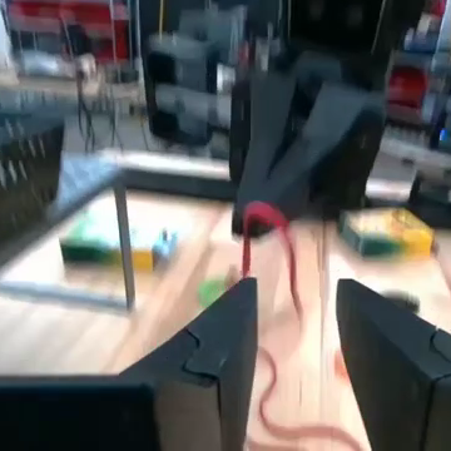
> How far is the yellow Crayola box at (386, 232) from me, looking through this camera, in centimetres?
From where the picture was taken, the yellow Crayola box at (386, 232) is about 49.6 cm away.
> Need to know: does aligning with the yellow Crayola box at (386, 232) require a leftward move of the jaws?
No.
